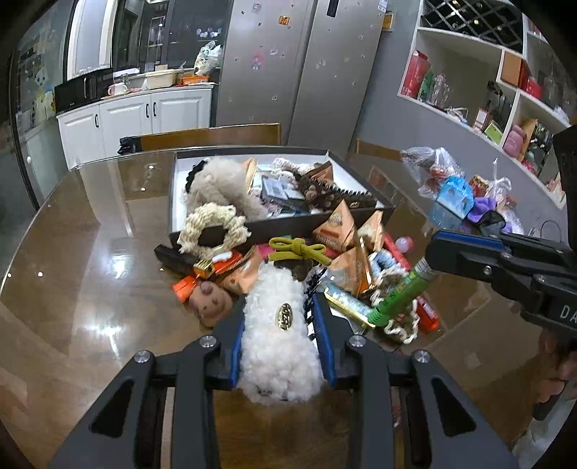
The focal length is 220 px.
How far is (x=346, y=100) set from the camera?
1.151 meters

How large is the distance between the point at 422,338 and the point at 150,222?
0.370 m

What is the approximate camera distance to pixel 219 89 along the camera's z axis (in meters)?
0.948

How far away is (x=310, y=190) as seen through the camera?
1.034ft

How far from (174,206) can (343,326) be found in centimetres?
25.1

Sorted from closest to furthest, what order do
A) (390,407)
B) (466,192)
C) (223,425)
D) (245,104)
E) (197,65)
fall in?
(390,407)
(223,425)
(466,192)
(245,104)
(197,65)

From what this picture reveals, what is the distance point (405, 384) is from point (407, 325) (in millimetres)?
160

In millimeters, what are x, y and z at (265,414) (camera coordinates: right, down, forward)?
(-13, 135, 136)

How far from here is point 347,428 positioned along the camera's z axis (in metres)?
0.131

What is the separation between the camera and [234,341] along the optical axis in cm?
7.9

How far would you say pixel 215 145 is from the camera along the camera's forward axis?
55.2cm

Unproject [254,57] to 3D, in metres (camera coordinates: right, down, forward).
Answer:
(-0.145, -0.962, 0.854)

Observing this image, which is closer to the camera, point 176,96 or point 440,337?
point 440,337

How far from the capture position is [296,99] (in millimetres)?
1095

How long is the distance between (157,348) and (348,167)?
41.0cm

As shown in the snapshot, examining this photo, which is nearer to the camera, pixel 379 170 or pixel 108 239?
pixel 108 239

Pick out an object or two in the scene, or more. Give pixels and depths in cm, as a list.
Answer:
- brown capybara toy (209,303): 15.7 cm
- black box (382,209): 29.7 cm
- olive bow (298,248): 12.2 cm
- white fluffy hair clip (280,336): 8.2 cm

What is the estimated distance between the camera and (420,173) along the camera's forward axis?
0.631 meters
